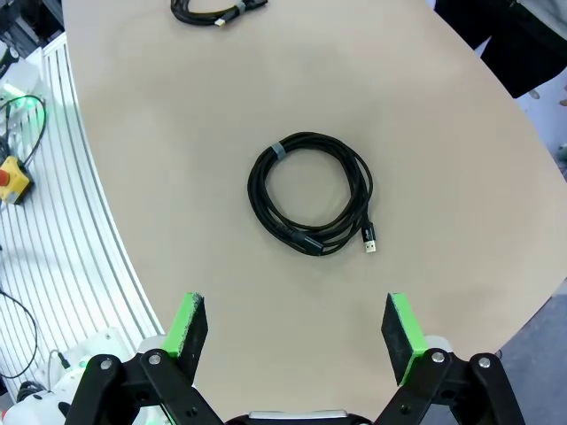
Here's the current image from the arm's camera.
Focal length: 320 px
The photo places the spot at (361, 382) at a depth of 33.0 cm.
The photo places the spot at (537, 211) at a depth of 35.4 cm.
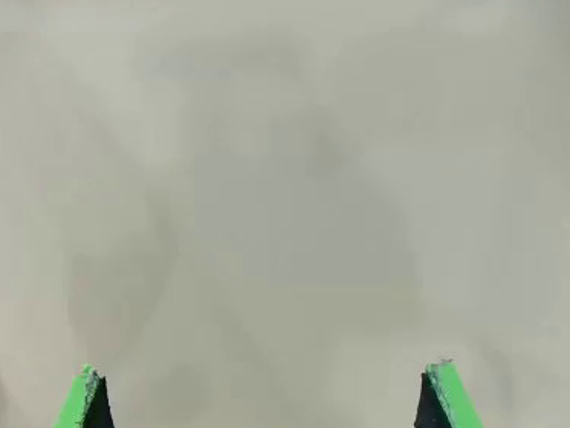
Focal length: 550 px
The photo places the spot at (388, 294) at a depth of 24.1 cm.
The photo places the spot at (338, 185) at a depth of 25.0 cm.
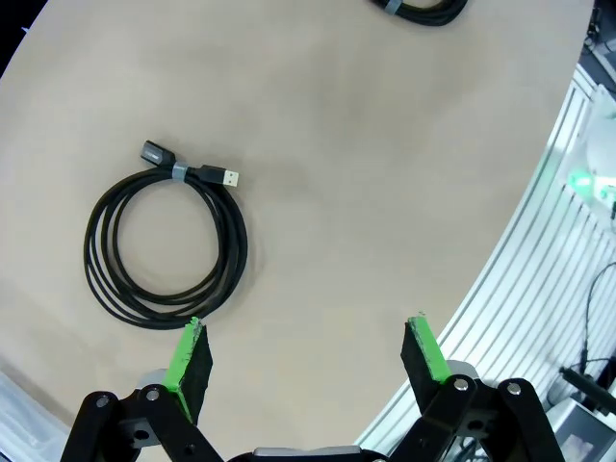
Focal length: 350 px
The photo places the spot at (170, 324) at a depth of 31.6 cm.
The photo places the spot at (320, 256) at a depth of 32.3 cm.
